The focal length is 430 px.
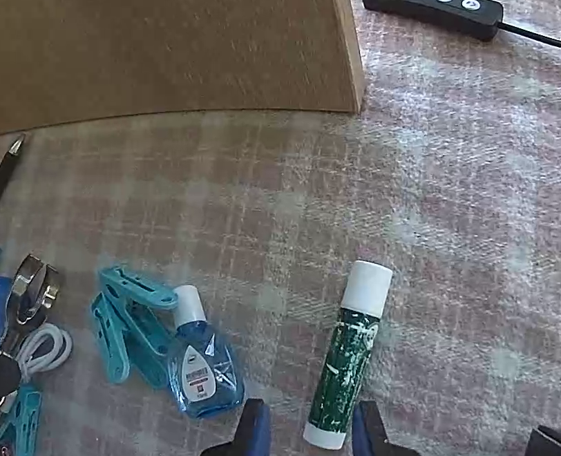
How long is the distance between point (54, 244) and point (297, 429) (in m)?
0.171

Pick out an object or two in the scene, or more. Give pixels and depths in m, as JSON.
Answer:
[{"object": "small blue bottle", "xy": [202, 370], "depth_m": 0.156}, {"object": "white cap", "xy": [367, 288], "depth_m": 0.147}, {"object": "corded controller", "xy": [434, 4], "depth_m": 0.170}]

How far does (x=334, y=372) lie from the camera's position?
5.58 inches

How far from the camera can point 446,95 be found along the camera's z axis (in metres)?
0.172

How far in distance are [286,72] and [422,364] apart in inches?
5.02

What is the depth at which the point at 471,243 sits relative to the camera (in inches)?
5.99

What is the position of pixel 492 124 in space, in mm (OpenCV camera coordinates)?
(88, -47, 161)

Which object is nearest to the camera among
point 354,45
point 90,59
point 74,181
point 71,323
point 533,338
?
point 533,338

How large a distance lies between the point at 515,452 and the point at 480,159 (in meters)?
0.117

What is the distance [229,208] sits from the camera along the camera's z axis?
189 millimetres

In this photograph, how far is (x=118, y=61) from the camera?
18.2cm

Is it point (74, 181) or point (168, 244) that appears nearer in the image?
point (168, 244)

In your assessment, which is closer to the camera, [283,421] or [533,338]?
[533,338]

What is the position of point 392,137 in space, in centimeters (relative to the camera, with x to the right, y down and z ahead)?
(4.6, -3.9, 17.4)

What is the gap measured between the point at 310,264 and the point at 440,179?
63 millimetres

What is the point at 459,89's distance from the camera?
17.1 centimetres

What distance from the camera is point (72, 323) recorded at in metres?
0.205

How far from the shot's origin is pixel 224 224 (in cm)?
18.8
